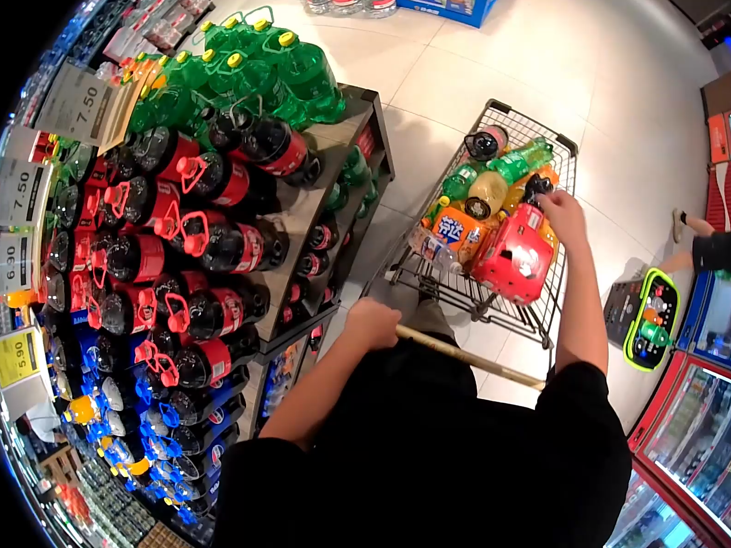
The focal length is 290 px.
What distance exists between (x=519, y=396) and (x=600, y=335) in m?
0.233

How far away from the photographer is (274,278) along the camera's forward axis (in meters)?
0.734

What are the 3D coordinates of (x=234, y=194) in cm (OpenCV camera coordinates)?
(-28.1, -16.8, 54.0)

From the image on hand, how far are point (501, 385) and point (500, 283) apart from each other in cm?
24.9

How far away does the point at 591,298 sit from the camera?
371 millimetres

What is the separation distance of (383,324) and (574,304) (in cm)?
36.7

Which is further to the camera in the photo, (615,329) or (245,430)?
(615,329)

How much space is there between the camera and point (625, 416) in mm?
1196

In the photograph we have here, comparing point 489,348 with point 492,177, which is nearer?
point 492,177

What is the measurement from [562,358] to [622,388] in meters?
1.772

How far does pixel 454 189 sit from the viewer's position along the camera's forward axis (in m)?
0.815

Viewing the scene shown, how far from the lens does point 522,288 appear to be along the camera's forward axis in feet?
1.995

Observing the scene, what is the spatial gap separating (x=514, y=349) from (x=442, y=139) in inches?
49.58

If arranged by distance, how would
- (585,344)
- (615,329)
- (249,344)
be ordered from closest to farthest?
(585,344), (249,344), (615,329)

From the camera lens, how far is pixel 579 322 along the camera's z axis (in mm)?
372

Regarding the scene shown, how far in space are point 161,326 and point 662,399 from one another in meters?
2.671

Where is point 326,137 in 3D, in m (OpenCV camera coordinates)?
(-0.116, -0.369, 0.705)

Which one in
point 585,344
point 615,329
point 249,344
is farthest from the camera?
point 615,329

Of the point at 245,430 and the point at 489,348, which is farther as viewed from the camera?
the point at 489,348

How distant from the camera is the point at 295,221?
724 millimetres

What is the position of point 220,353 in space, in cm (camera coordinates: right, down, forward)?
(-33.5, 17.1, 56.8)

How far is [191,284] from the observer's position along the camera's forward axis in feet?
1.836

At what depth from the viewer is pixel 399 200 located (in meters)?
1.523
